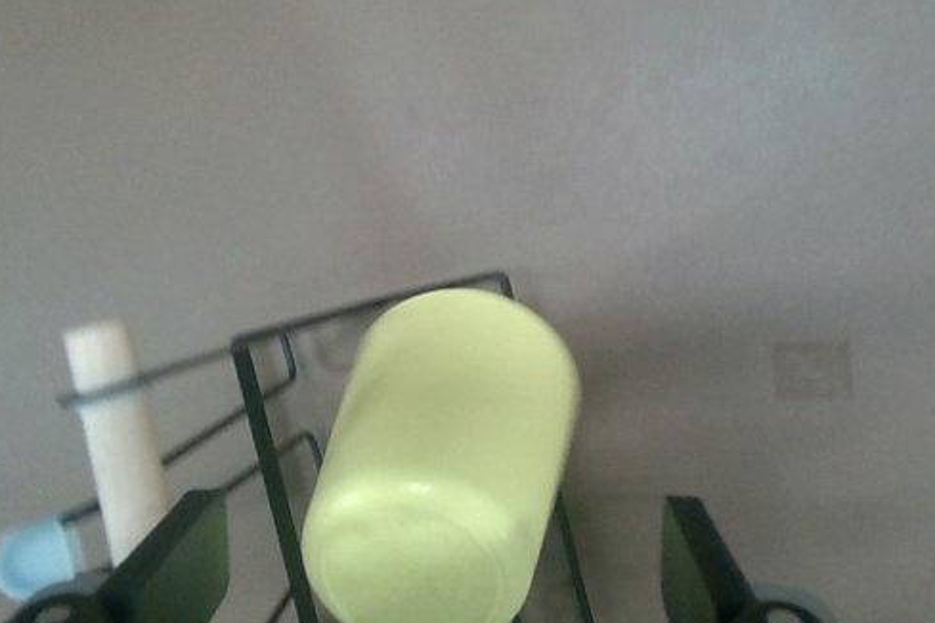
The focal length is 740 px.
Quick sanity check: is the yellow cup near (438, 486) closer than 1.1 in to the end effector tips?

yes

